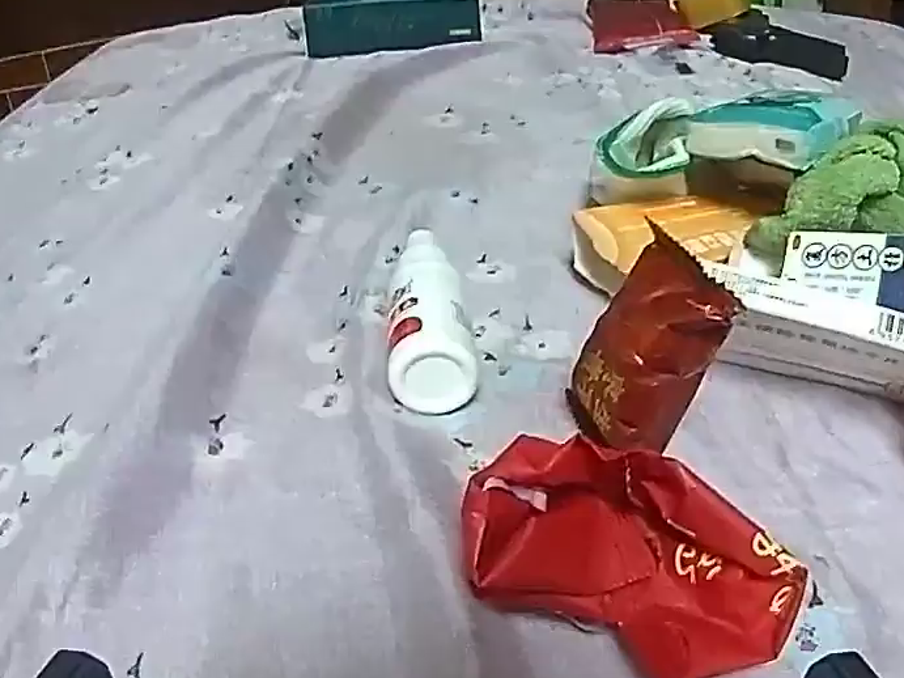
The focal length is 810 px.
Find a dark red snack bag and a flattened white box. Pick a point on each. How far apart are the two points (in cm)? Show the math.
Dark red snack bag: pixel (649, 351), depth ≈ 22.5 cm
Flattened white box: pixel (895, 313), depth ≈ 22.5 cm
Difference across the image ≈ 8.4 cm
Depth difference = 22.5 - 22.5 = 0.0 cm
Distance = √(difference across the image² + depth difference²) = √(8.4² + 0.0²) = 8.4 cm
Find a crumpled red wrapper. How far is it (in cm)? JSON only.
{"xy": [628, 555], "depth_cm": 19.4}
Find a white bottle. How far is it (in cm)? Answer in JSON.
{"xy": [428, 325], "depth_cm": 26.4}
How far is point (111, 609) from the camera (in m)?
0.213
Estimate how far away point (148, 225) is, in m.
0.400
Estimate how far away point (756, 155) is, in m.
0.288
